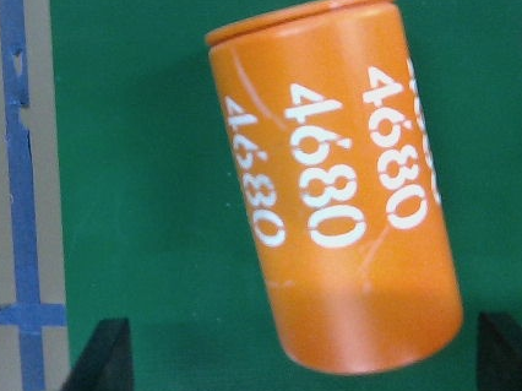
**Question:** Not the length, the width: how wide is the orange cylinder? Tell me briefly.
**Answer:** From the image, the width of the orange cylinder is estimated at 1.7 in.

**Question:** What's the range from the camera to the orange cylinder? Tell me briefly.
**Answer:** The camera is separated from the orange cylinder by 4.6 in.

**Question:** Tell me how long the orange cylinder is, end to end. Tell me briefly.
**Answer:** The longest measurement of the orange cylinder is around 3.1 in.

